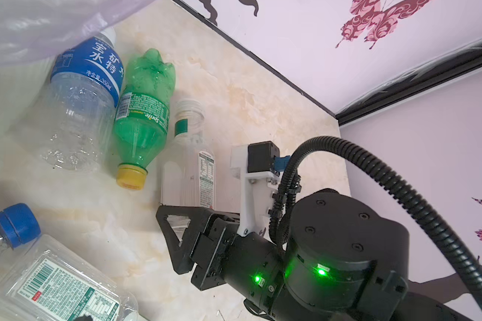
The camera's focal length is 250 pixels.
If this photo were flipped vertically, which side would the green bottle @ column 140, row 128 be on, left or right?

Left.

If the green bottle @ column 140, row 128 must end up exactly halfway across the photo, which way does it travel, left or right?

Right.

